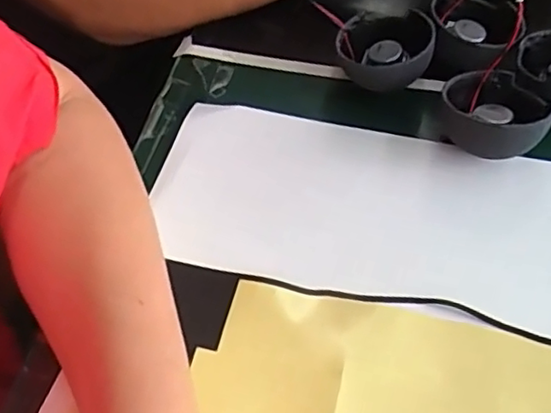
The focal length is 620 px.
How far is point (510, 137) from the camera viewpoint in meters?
0.345

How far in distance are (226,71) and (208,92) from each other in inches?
1.12

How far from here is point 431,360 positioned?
0.965 ft

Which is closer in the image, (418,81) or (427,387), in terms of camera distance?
(427,387)

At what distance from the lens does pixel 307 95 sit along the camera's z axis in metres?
0.412

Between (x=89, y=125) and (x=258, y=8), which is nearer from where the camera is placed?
(x=89, y=125)

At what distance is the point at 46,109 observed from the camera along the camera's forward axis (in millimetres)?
295

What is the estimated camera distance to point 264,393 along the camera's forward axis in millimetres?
287

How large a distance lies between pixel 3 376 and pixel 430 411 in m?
0.221

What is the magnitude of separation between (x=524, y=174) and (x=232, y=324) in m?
0.192

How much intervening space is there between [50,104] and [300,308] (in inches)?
6.26

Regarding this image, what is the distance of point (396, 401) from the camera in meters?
0.280

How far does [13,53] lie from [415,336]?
0.233 metres

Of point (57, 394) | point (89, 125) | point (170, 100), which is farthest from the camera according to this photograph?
point (170, 100)

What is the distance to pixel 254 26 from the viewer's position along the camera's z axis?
1.443 ft

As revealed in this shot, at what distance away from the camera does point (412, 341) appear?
300 millimetres

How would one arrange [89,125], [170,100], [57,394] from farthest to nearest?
[170,100]
[89,125]
[57,394]

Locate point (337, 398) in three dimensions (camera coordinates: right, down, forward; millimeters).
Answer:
(27, 85, 282)

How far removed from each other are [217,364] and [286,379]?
3.3cm

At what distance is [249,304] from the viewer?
314 mm

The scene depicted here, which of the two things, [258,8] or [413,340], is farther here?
[258,8]

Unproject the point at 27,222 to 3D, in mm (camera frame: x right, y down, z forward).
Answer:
(-117, 7, 290)

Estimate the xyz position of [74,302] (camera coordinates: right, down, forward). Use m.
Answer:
(-0.085, 0.040, 0.261)
